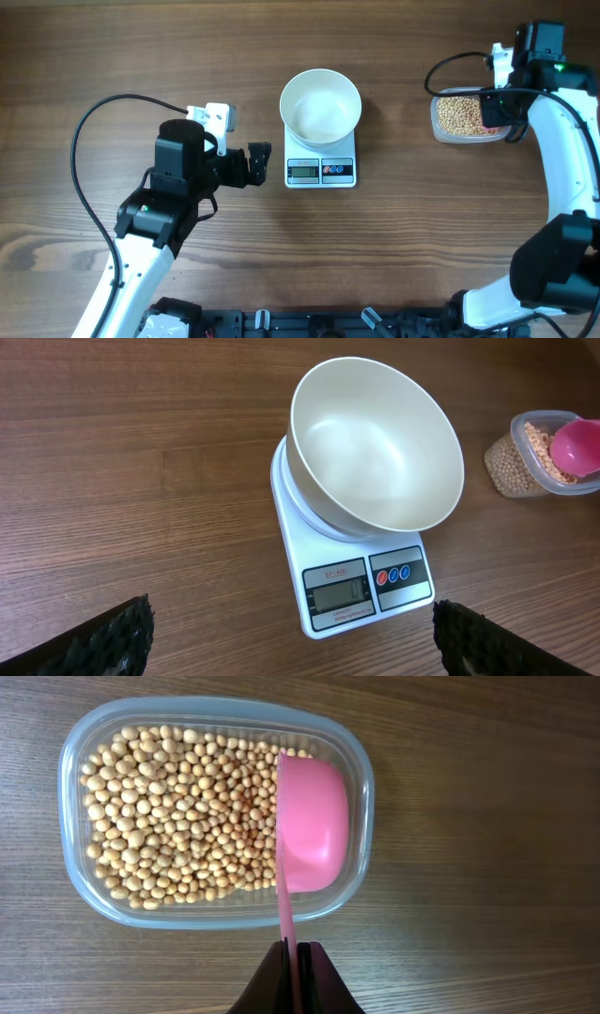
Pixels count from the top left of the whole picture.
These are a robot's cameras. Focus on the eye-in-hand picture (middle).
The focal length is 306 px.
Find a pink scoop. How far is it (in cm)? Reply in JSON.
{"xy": [576, 446], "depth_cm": 37.3}
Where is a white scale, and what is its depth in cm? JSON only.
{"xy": [361, 589], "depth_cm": 28.9}
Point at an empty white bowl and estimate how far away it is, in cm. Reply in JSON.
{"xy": [376, 461], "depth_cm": 32.8}
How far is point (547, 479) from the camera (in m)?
0.36
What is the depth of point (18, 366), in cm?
28.2
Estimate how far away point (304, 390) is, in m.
0.26
